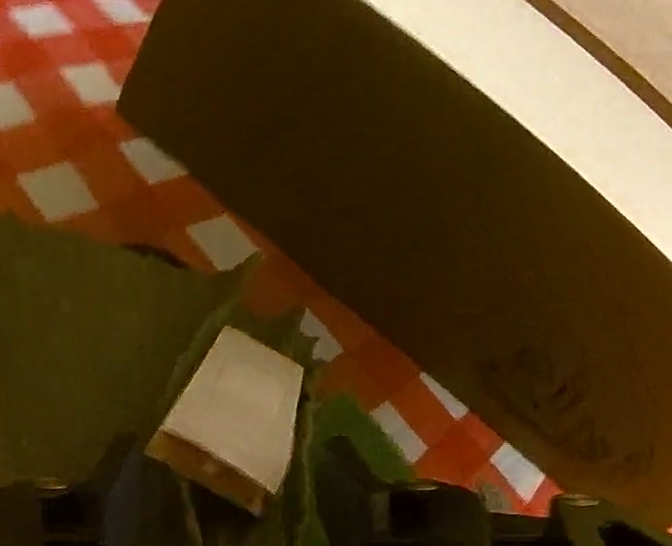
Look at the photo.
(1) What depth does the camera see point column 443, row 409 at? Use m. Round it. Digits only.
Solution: 0.30
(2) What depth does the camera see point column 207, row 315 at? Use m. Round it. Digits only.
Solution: 0.26
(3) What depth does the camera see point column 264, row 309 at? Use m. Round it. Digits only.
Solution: 0.28
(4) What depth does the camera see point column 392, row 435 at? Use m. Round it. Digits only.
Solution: 0.28
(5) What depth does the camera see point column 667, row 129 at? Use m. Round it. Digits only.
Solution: 0.45
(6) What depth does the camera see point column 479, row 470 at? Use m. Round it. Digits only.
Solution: 0.29
